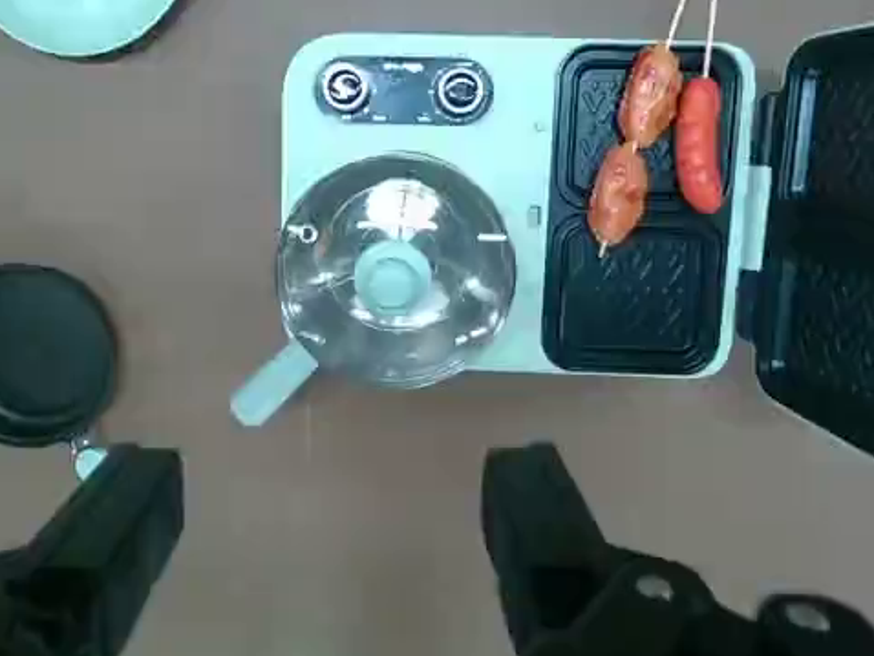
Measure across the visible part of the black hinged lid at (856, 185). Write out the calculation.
Actual size ≈ 25.8 cm
Edge pixels: (856, 28), (856, 446)
Apparent size = 446 − 28 = 418 px
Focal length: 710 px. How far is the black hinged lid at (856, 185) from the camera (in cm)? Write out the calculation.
Distance = focal length × actual size / apparent size = 710 × 25.8 / 418 = 43.8 cm
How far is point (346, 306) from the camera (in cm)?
45.2
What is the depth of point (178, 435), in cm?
63.1
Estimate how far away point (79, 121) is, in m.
0.601
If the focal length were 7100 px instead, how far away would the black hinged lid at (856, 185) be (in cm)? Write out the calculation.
Distance = focal length × actual size / apparent size = 7100 × 25.8 / 418 = 438.2 cm
